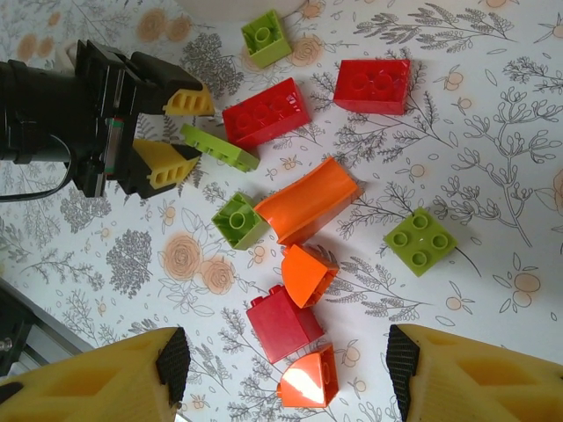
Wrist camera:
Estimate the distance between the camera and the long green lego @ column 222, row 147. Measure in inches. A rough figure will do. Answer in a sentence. In camera coordinates, the long green lego @ column 222, row 147 has a depth of 10in.
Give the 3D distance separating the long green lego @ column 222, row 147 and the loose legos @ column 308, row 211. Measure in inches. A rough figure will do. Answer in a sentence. The long green lego @ column 222, row 147 and the loose legos @ column 308, row 211 are 3in apart.
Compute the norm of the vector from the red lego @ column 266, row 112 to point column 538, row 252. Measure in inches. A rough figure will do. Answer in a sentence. The 3D distance between the red lego @ column 266, row 112 and point column 538, row 252 comes to 8in.
